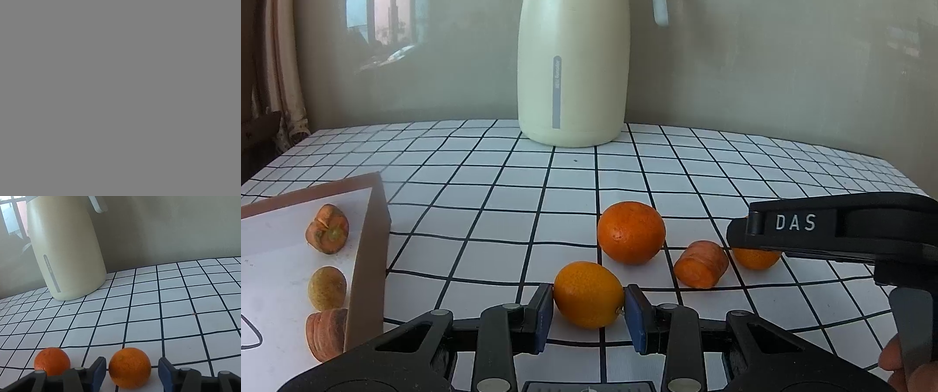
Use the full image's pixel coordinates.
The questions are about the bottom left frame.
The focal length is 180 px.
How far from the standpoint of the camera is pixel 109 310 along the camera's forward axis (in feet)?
0.946

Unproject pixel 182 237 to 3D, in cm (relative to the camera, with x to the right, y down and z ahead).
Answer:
(14.2, -13.6, 39.4)

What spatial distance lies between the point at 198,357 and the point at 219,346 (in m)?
0.028

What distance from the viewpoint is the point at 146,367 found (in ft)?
0.482

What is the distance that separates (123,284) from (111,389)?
8.99 inches

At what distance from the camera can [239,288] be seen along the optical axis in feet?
0.830

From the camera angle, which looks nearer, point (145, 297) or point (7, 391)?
point (7, 391)

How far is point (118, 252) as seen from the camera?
43.7 centimetres

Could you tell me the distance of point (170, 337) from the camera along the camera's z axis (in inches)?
8.05

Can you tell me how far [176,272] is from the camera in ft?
1.159

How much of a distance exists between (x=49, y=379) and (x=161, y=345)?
0.466 feet

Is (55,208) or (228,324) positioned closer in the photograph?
(228,324)

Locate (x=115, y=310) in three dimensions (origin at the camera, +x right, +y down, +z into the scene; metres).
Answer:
(-0.007, 0.026, 0.284)

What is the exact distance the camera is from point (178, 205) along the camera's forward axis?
0.364m

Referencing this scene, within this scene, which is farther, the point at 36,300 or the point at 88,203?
the point at 36,300

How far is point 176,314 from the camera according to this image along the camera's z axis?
0.777ft

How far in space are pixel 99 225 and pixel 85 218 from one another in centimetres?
9.7

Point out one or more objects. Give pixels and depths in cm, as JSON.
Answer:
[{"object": "bigger orange", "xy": [52, 361], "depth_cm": 17.1}]
